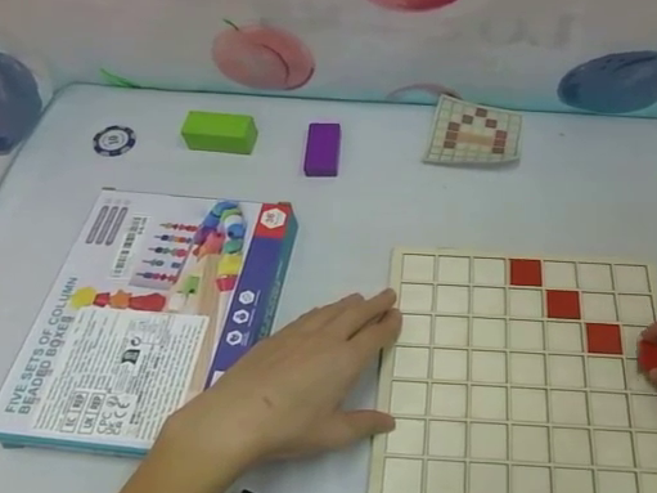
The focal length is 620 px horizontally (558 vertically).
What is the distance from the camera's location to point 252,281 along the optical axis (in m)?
0.495

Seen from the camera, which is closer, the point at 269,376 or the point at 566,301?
the point at 269,376

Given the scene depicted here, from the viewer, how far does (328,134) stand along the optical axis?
59.4 centimetres

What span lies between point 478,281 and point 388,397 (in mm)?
127

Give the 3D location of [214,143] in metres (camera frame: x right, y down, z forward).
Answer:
(-0.105, -0.108, 0.599)

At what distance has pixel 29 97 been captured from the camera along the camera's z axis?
0.636m

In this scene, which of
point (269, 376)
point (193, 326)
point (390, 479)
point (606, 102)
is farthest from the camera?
point (606, 102)

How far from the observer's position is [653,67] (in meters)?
0.497

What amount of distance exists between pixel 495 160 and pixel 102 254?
13.80 inches

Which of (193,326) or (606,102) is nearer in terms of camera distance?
(193,326)

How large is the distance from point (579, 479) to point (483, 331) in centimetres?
13.2

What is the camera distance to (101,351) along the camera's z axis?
1.573 ft

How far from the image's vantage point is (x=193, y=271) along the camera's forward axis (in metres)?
0.505

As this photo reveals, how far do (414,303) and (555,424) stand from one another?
0.146 meters

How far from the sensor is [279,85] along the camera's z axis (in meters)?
0.610

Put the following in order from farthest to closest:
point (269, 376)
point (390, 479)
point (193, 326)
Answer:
point (193, 326) > point (390, 479) > point (269, 376)

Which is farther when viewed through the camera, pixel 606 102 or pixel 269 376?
pixel 606 102

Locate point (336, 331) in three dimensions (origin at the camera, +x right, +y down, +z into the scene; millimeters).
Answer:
(6, 64, 428)

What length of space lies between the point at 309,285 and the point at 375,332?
3.47 inches

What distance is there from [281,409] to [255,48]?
0.361 m

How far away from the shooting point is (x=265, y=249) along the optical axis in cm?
50.6

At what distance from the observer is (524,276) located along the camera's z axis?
1.638 feet

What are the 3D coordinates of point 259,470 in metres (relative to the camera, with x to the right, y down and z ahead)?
(-0.047, 0.175, 0.459)
